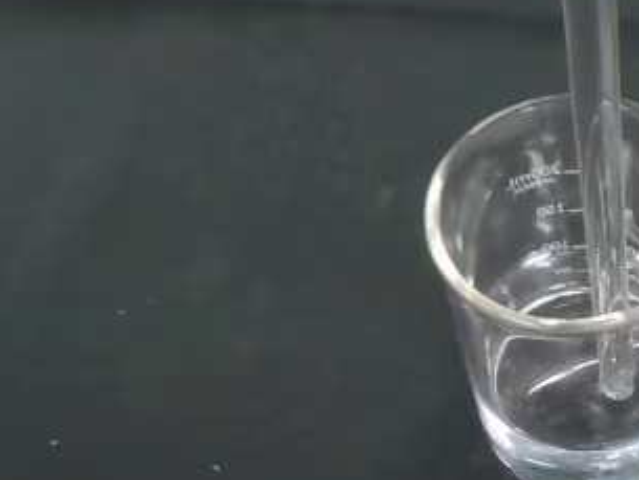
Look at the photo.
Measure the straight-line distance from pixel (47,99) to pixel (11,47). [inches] 1.5 inches
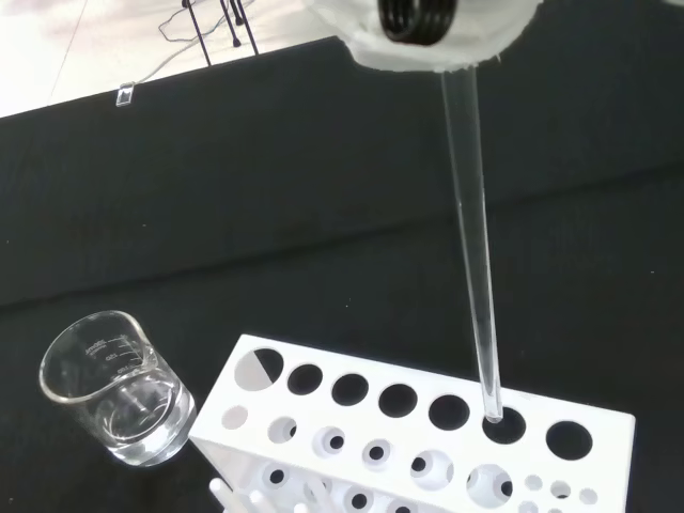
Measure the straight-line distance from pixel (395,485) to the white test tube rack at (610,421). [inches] 4.4 inches
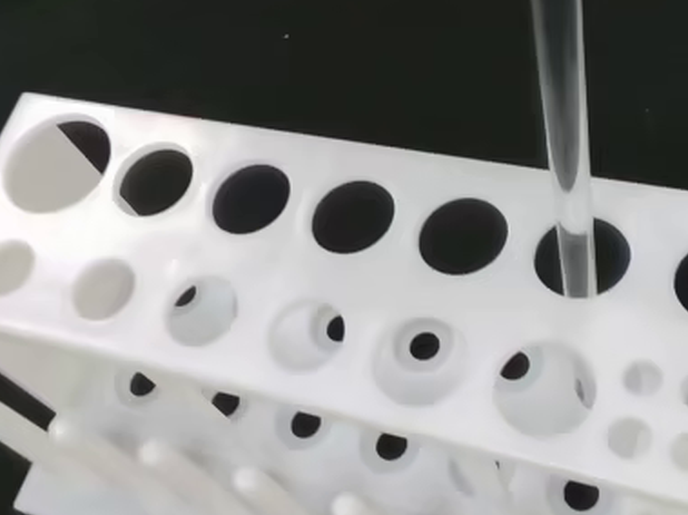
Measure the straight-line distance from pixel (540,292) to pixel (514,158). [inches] 5.3 inches
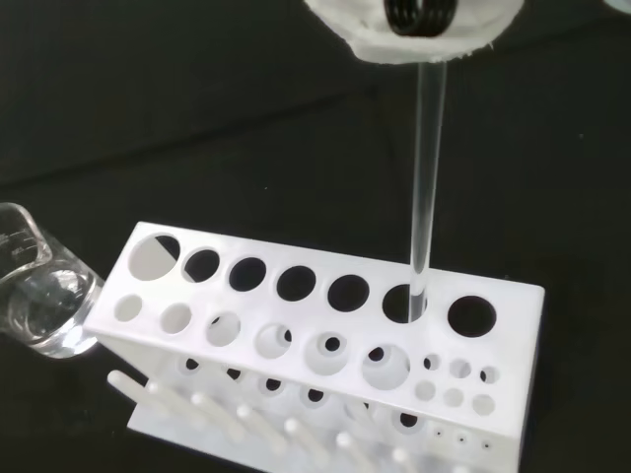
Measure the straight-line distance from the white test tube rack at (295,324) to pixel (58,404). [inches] 8.3 inches
